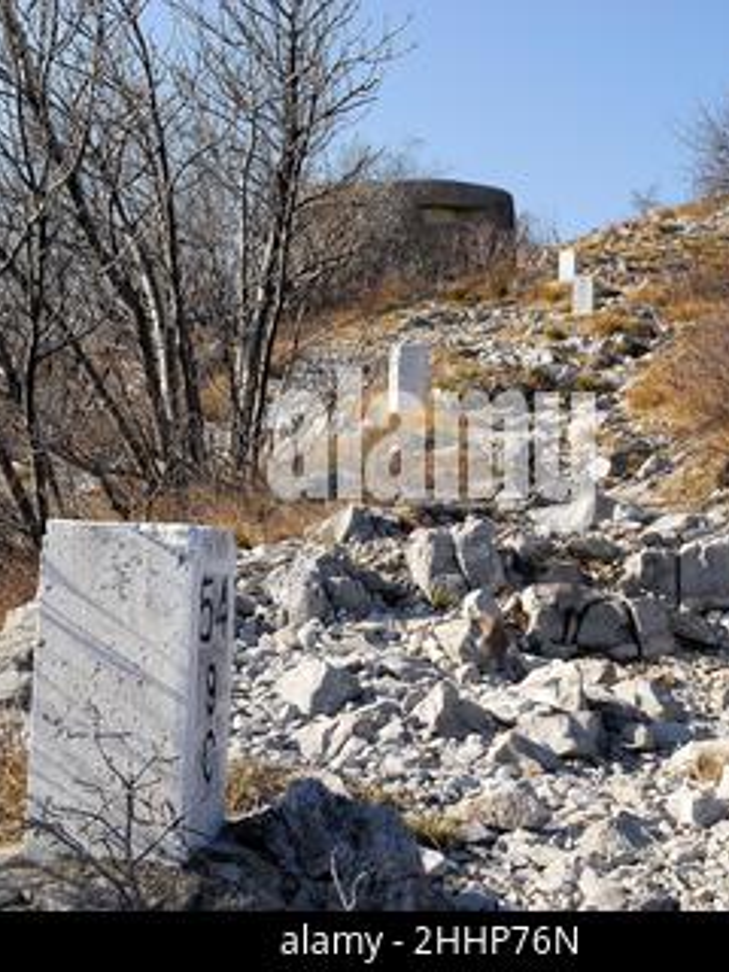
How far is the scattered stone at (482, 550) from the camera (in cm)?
594.9
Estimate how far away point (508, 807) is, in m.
3.582
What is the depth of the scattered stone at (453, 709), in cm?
433.2
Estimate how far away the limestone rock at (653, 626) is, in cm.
552.0
